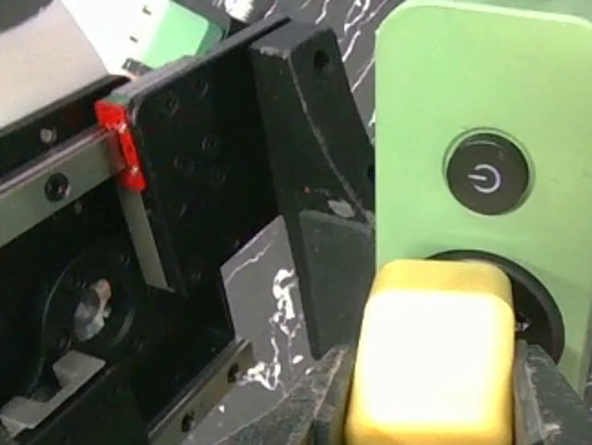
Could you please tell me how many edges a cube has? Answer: A cube has twelve edges.
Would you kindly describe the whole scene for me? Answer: A yellow block sits between dark gripper jaws, in front of a light green panel with round black parts. On the left is black machinery with metal rails and a small red piece. A dark surface shows behind it all.
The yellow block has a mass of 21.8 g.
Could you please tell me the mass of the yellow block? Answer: The yellow block has a mass of 21.8 g.
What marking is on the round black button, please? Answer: A pale power symbol
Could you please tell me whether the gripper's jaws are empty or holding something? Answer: The jaws are holding something between them.
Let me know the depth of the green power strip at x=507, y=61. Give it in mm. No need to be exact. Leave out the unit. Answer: 132
